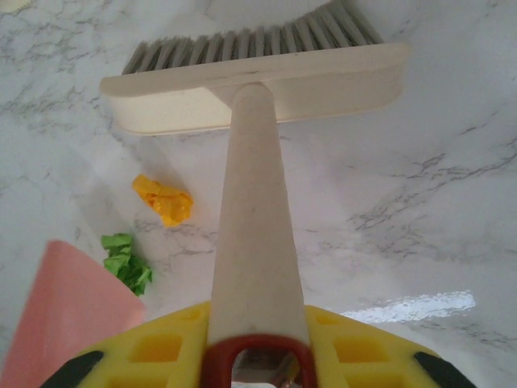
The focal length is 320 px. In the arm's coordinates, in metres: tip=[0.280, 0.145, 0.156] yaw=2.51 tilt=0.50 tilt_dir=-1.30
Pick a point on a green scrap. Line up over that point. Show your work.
Green scrap: pixel (132, 270)
Spot straight below the gripper: (260, 319)
Offset right in the image ≈ -0.190 m
Offset up in the image ≈ -0.057 m, after correcting for the viewing angle (in raw pixels, the point is above the landing spot)
Image right, in the arm's axes = (cos(yaw), sin(yaw)) = (cos(2.51), sin(2.51)) = (-0.807, 0.590)
Image up, in the arm's axes = (-sin(yaw), cos(yaw)) = (-0.590, -0.807)
Move = offset right × image right + offset up × image up = -0.190 × (-0.807, 0.590) + (-0.057) × (-0.590, -0.807) = (0.187, -0.066) m
Goal = tip + move = (0.280, 0.145) + (0.187, -0.066) = (0.467, 0.079) m
Distance to move = √(0.187² + (-0.066)²) = 0.198 m
Lined up before moving (within 0.02 m)? 0.198 ≥ 0.02, so no
